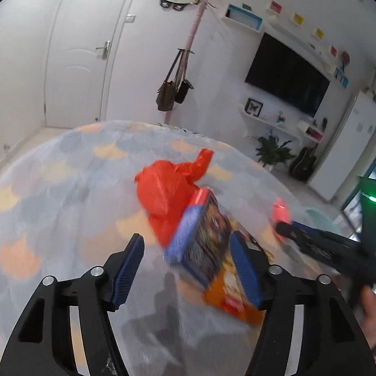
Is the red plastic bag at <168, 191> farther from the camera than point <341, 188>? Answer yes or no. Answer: No.
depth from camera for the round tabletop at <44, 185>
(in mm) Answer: ~176 mm.
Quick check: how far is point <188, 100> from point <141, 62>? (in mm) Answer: ~608 mm.
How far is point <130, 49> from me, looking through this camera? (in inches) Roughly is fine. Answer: ~48 in.
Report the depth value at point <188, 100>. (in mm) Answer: ~1628 mm.
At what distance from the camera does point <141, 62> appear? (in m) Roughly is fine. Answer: ~1.32 m.
